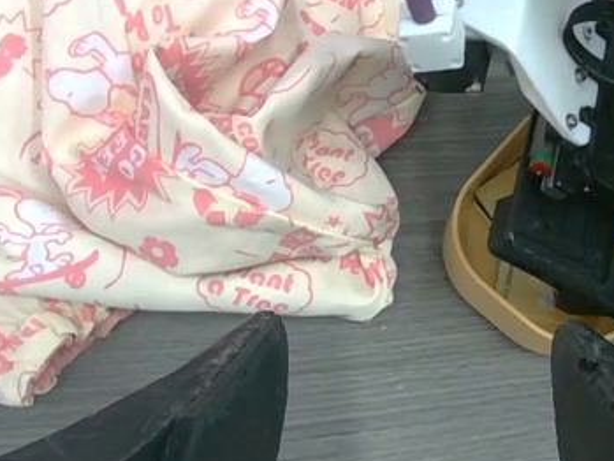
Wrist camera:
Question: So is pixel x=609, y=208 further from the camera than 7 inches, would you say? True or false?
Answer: true

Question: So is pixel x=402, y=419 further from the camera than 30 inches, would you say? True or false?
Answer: false

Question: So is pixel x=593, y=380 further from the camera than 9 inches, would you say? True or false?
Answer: false

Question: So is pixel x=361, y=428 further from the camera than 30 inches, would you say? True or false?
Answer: false

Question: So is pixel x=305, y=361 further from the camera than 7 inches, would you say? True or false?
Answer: true

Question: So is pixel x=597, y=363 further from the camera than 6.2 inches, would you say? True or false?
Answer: false

